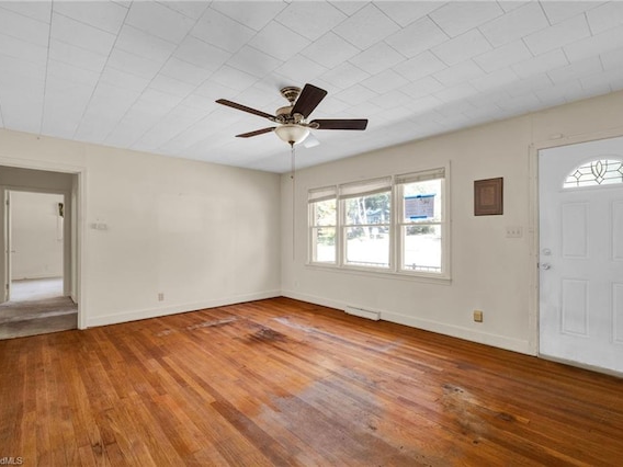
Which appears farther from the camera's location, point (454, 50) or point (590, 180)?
point (590, 180)

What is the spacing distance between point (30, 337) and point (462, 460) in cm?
511

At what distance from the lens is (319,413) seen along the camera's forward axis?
7.64ft

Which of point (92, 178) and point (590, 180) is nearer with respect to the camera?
point (590, 180)

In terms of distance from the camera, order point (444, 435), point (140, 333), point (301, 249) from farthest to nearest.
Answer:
point (301, 249) → point (140, 333) → point (444, 435)

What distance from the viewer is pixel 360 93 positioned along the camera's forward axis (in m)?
2.93

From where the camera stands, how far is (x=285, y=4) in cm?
181

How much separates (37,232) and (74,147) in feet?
23.0

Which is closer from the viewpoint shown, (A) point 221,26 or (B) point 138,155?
(A) point 221,26

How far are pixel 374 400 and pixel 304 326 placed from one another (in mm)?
2161

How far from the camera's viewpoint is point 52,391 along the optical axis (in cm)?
276

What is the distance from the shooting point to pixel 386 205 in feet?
16.1

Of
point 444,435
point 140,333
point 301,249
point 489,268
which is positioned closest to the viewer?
point 444,435

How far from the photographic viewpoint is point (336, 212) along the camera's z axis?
5.72m

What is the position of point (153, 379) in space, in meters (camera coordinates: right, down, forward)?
(-1.44, 1.33, 2.95)

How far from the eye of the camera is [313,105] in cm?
239

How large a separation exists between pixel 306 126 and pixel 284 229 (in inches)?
163

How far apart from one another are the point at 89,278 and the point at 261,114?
3.82 meters

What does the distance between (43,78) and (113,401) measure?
2714 mm

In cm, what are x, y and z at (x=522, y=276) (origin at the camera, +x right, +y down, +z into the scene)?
(235, 48, 339)

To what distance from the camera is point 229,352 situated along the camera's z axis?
3.61 meters

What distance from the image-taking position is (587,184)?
298 centimetres

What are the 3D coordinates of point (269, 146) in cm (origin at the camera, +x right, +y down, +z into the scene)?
(-61, -129, 470)
